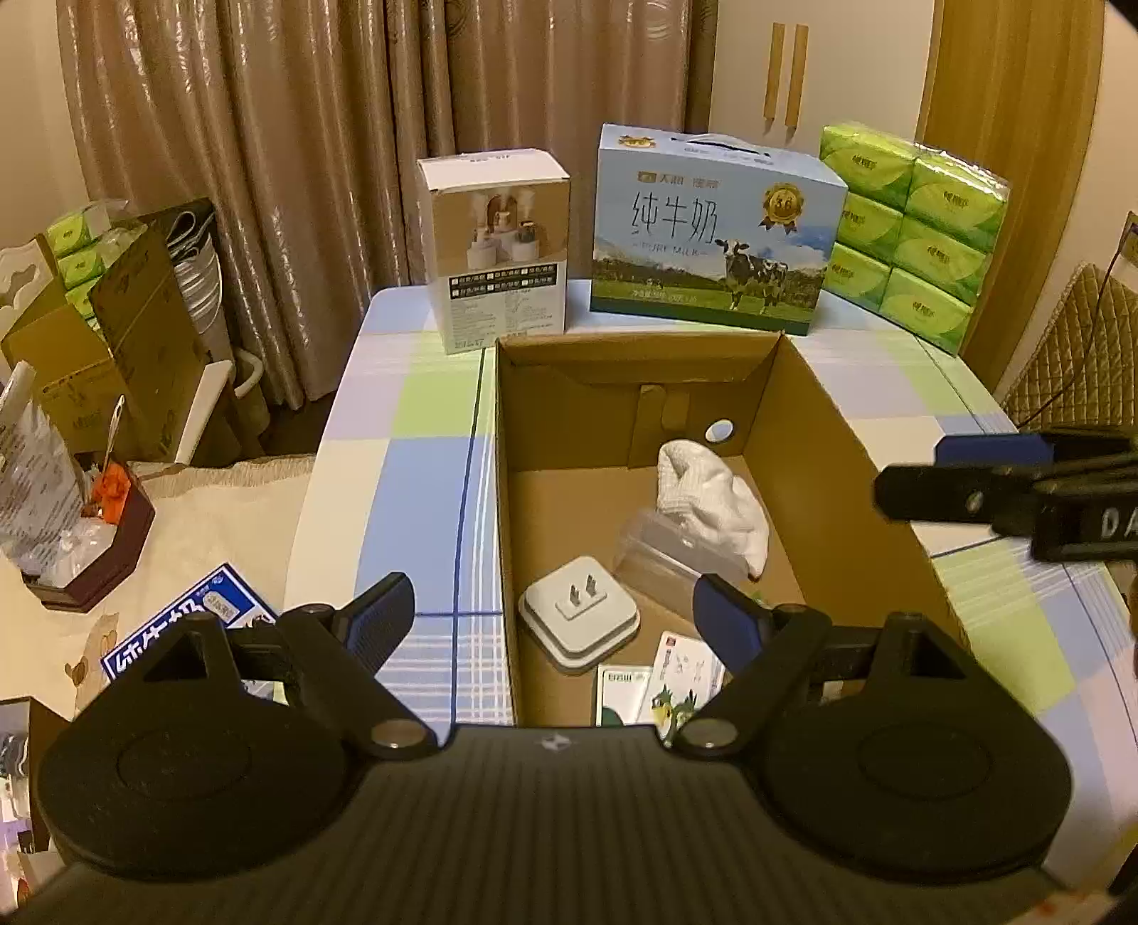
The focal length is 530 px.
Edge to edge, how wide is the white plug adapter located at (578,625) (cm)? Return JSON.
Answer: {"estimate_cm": 6.3}
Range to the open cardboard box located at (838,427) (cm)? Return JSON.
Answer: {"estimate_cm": 30.0}
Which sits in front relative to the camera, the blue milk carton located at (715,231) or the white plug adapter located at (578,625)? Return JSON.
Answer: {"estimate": "white plug adapter"}
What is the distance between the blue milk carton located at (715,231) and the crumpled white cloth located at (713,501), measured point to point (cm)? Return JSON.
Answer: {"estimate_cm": 32.4}
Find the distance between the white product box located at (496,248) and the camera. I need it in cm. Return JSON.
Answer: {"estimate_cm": 47.5}
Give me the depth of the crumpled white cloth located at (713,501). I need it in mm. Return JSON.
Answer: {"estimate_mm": 351}
